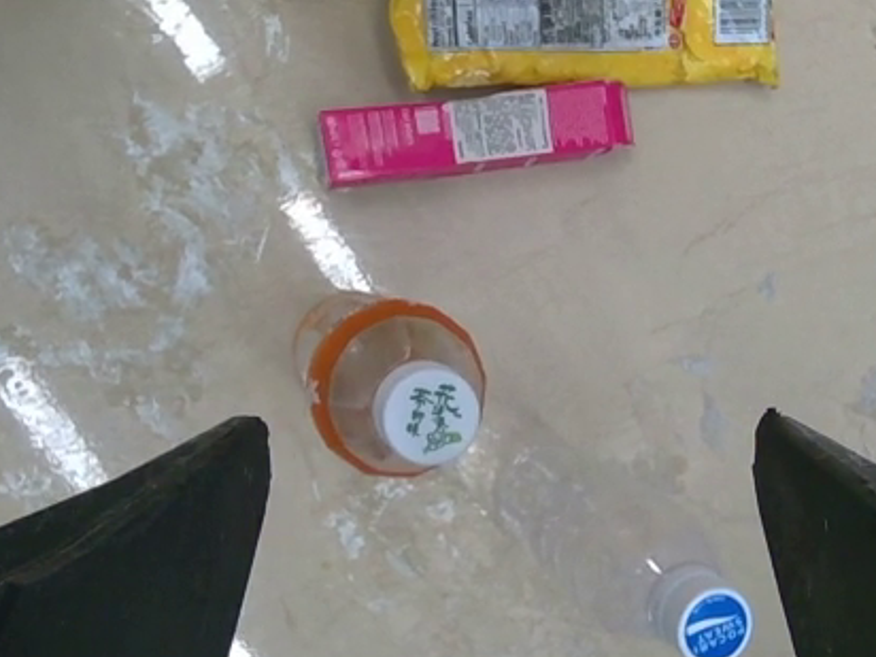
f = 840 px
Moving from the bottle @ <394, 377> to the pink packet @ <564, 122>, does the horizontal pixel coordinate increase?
Yes

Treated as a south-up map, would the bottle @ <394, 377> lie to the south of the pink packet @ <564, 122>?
No

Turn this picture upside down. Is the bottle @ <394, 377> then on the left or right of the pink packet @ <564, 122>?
Right

